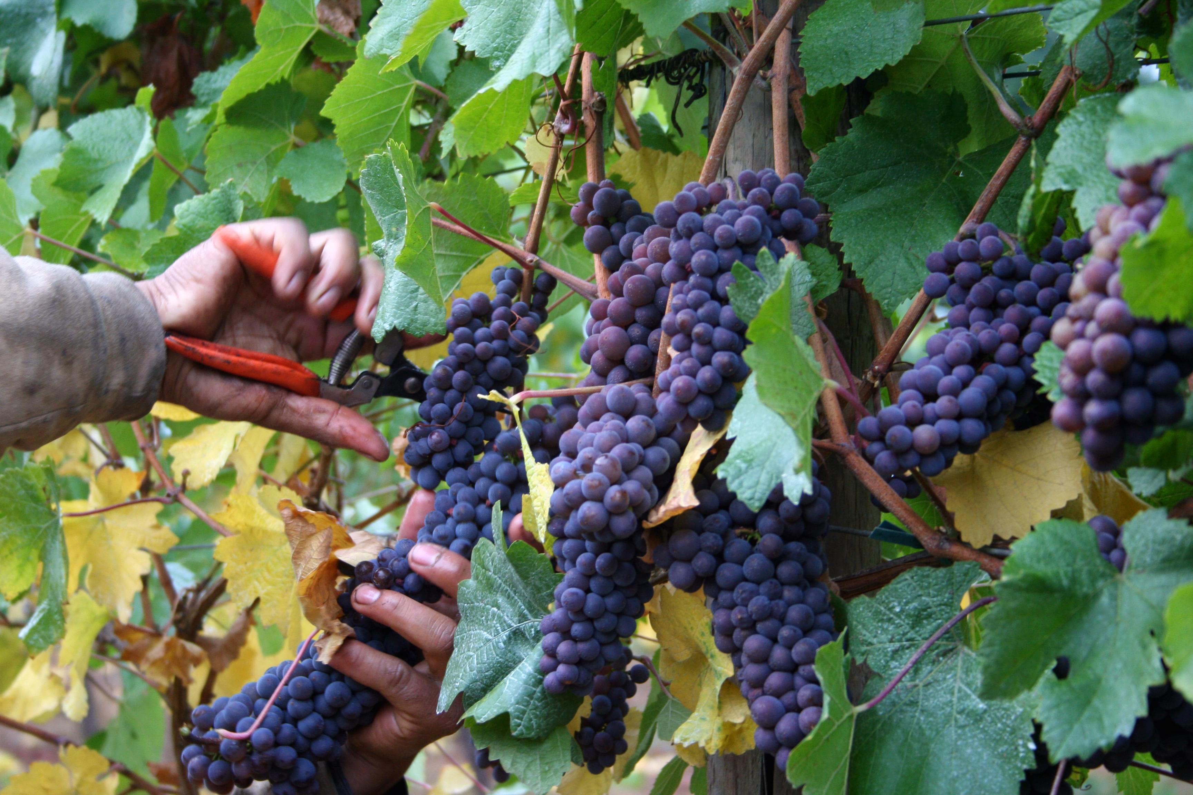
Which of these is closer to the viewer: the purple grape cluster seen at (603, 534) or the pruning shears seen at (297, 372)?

the purple grape cluster

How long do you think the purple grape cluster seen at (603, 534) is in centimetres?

14.6cm

